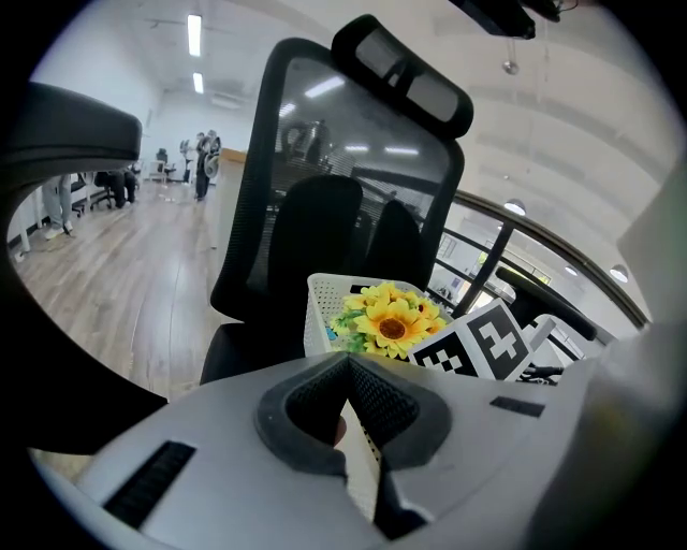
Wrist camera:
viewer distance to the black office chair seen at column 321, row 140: 0.220 metres
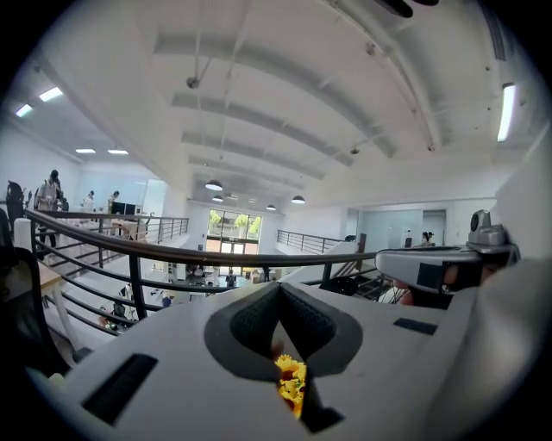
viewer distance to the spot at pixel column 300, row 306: 0.080 metres
